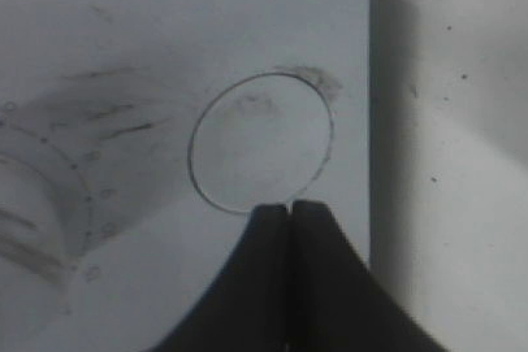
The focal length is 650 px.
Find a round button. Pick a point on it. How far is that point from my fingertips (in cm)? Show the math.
Where the fingertips would meet: pixel (286, 251), depth ≈ 12.0 cm
Round button: pixel (260, 142), depth ≈ 14.7 cm
Forward = object depth − fingertip depth = 14.7 − 12.0 = 2.7 cm
Right of the fingertips ≈ -0.6 cm
Down from the fingertips ≈ -1.8 cm
Total distance = √(forward² + right² + down²) = √(2.7² + (-0.6)² + (-1.8)²) = 3.3 cm
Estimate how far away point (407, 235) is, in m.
0.190
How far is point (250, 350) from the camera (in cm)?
7.2
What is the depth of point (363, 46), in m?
0.151
